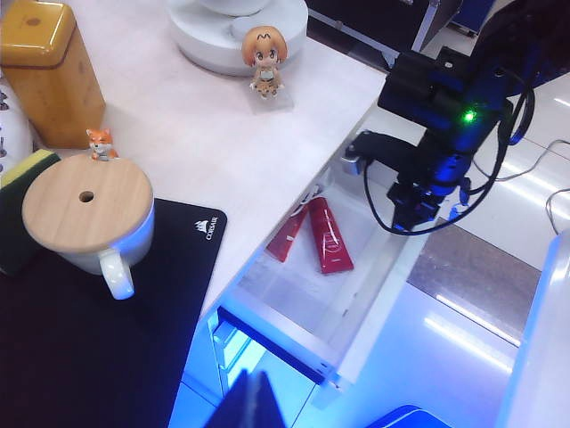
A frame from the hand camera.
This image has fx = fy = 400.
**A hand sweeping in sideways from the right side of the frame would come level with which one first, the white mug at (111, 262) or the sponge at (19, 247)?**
The white mug.

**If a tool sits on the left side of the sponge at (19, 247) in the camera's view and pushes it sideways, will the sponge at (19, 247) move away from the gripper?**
No.

